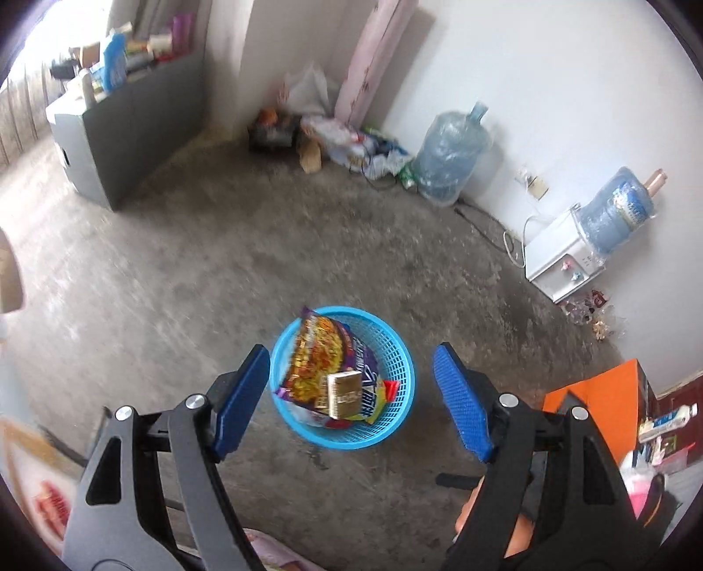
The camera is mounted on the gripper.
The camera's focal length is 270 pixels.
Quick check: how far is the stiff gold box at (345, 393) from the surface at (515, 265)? 108.3cm
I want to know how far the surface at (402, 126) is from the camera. 118.7cm
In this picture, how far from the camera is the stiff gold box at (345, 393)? 39.9cm
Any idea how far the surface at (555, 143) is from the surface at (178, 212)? 153.1cm
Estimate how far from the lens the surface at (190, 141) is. 89.9cm
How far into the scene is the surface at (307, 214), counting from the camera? 86.8cm
